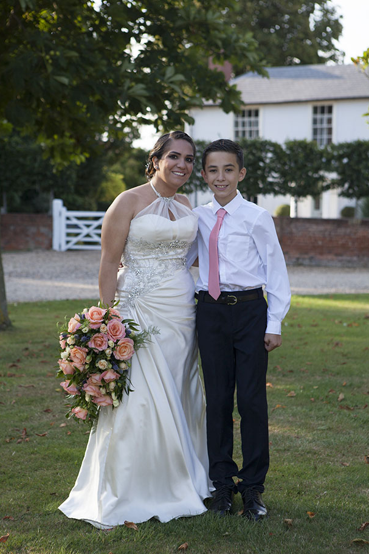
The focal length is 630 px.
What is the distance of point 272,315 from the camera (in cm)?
376

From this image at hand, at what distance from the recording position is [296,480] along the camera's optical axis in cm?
442

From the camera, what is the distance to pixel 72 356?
3.70 meters

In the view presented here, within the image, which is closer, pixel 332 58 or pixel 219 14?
pixel 219 14

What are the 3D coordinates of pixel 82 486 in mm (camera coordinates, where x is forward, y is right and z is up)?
(3919, -635, -1308)

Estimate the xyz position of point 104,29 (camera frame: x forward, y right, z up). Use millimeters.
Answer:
(8165, -1045, 3221)

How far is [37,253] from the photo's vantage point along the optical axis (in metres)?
22.9

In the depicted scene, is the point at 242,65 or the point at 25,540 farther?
the point at 242,65

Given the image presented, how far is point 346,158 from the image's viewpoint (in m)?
22.5

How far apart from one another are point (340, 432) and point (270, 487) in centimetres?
139

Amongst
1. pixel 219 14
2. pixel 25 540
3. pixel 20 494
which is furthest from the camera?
pixel 219 14

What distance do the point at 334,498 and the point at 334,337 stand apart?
5792mm

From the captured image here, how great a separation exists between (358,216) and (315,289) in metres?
12.4

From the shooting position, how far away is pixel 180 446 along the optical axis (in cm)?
381

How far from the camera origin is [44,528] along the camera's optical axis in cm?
366

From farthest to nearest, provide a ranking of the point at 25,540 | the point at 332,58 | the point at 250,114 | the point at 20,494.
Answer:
the point at 332,58, the point at 250,114, the point at 20,494, the point at 25,540

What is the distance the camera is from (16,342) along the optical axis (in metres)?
9.05

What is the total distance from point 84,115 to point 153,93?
1.72 metres

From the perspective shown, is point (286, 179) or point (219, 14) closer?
point (219, 14)

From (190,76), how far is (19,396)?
177 inches

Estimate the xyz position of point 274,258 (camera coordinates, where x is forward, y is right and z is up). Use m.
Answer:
(3.76, 0.54, 0.11)

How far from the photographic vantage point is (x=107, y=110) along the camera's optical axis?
8.04m

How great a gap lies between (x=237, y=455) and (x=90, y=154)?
20.5 ft
